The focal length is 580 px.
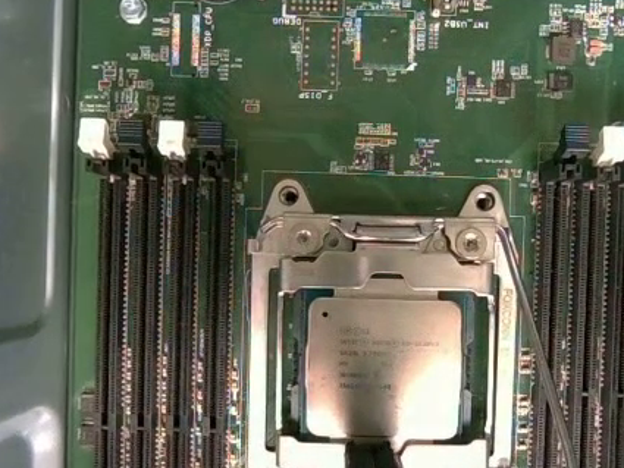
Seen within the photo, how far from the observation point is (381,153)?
0.561ft

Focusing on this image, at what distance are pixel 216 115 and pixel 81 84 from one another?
4.1 centimetres

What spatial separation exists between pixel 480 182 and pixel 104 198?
109mm

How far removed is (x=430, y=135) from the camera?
17.1 cm

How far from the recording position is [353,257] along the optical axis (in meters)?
0.163

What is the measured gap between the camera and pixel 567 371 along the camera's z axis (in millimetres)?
163

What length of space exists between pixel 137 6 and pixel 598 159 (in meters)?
0.137

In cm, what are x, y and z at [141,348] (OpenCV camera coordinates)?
(-4.9, 3.3, 17.0)

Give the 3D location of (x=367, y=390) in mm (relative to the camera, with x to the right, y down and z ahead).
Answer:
(16, 44, 160)

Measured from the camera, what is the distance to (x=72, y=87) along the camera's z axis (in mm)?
176

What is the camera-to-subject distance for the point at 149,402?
16.9 centimetres

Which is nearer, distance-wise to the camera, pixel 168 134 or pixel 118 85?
pixel 168 134

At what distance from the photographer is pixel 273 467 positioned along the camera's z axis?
0.166 meters

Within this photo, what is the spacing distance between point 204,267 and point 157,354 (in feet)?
0.094

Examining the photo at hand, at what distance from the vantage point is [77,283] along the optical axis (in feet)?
0.565
